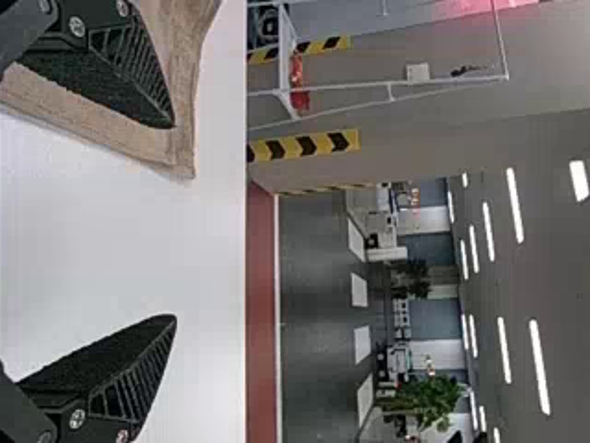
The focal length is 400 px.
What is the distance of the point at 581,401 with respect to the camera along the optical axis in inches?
158.52

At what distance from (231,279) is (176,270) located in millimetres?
123

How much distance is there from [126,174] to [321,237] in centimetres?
448.1

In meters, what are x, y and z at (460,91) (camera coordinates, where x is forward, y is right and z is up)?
(2.090, 0.895, 0.706)

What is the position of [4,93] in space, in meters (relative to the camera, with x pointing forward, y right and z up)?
(0.268, -0.183, 0.081)

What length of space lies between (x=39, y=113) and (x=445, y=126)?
208.7 cm

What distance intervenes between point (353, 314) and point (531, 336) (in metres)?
2.670

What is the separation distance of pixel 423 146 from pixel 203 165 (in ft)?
6.603

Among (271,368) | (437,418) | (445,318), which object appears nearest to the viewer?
(271,368)

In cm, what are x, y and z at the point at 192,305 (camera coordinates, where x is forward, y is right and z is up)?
(45.6, -11.2, -9.3)

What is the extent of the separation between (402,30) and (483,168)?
1.079 m

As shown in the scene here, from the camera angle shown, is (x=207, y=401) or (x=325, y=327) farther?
(x=325, y=327)

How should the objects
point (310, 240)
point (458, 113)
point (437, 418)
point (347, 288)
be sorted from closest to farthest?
point (458, 113) < point (310, 240) < point (347, 288) < point (437, 418)

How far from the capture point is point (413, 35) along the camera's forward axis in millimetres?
2259

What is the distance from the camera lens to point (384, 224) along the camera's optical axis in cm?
916.7

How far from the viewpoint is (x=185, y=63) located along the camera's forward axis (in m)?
0.461

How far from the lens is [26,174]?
0.282 meters

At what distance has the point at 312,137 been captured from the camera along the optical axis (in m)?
2.310

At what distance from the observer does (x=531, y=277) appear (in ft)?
17.910

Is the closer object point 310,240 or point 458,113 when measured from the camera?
point 458,113

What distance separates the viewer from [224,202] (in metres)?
0.553

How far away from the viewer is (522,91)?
198.5 centimetres

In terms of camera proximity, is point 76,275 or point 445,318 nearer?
point 76,275
